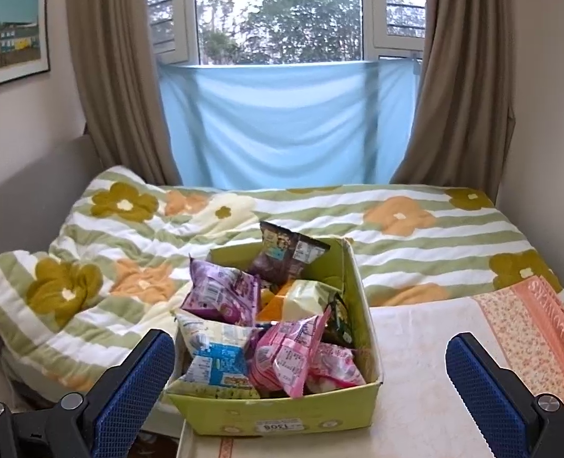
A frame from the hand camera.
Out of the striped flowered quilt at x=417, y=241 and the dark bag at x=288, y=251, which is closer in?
the dark bag
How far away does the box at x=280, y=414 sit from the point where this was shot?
32.4 cm
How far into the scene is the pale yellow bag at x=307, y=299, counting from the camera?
44.9 cm
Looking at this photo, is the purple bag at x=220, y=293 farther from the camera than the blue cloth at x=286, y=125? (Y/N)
N
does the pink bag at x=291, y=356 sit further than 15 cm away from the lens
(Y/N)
Y
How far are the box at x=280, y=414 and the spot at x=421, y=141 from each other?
141.4 cm
